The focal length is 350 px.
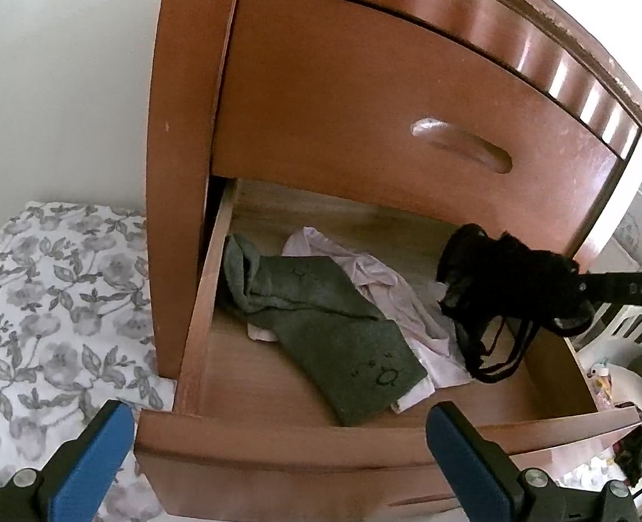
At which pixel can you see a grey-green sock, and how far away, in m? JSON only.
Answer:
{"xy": [330, 328], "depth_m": 0.258}

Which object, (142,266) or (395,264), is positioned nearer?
(395,264)

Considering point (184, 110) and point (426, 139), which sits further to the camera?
point (426, 139)

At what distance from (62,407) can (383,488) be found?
1.246ft

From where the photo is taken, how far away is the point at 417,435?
0.131 metres

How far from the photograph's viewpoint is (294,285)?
0.284m

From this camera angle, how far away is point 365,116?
234 mm

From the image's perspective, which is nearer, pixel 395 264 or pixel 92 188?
pixel 395 264

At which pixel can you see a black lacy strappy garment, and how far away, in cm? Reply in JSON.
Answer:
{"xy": [500, 283], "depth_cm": 24.4}

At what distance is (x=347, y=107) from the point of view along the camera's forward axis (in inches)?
9.01

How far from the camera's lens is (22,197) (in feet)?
1.912

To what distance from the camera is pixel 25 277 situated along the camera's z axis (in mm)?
420

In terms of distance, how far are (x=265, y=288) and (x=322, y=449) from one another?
16.2cm

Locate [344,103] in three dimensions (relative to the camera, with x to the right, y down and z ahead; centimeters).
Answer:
(1.9, -11.1, 22.7)

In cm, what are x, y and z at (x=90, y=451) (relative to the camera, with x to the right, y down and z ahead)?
(-6.2, 5.0, 6.8)

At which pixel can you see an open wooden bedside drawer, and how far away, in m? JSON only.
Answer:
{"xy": [382, 459], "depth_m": 0.120}

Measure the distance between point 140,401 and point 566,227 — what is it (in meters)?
0.526

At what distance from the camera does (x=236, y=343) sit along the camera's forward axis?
249 mm

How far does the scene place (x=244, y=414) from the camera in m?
0.212

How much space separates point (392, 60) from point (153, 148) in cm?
17.8
